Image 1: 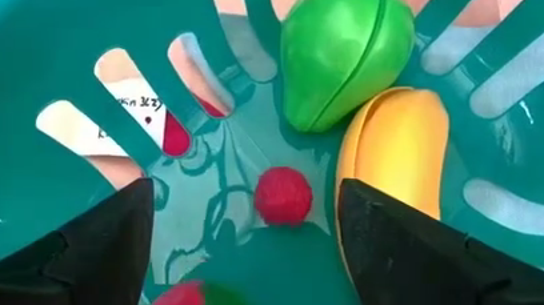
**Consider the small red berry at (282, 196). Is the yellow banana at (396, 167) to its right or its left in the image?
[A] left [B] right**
[B] right

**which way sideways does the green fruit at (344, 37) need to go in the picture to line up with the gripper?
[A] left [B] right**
[A] left

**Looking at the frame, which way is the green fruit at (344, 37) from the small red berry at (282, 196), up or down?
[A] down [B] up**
[B] up

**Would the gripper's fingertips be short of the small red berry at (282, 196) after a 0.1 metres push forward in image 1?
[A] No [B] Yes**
[A] No

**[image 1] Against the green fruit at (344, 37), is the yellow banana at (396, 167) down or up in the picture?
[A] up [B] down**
[B] down

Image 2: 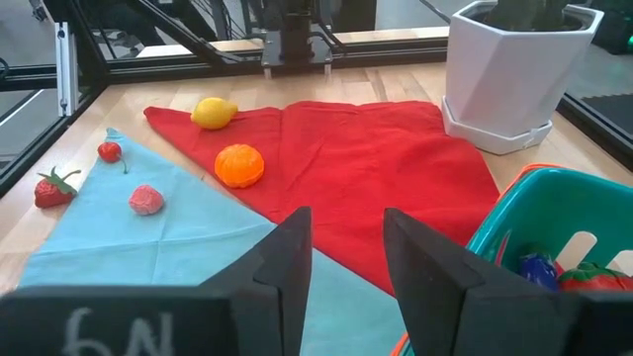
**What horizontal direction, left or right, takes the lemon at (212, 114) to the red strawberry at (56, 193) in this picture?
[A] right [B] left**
[B] left

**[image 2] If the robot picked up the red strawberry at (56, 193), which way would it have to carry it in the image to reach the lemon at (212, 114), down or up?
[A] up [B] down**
[A] up

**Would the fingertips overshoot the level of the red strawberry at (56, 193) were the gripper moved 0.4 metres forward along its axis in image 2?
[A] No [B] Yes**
[B] Yes

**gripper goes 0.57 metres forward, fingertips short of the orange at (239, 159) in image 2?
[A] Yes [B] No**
[B] No

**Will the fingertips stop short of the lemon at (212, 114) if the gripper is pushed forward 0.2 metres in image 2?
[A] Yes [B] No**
[A] Yes

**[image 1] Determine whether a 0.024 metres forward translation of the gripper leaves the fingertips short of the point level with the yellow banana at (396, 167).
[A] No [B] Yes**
[B] Yes

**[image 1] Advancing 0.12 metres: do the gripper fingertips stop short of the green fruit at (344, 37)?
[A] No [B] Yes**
[A] No

